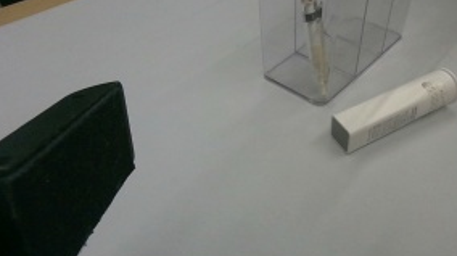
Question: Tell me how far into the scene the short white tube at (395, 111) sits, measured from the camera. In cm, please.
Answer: 21.7

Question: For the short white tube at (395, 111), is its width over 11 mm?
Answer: yes

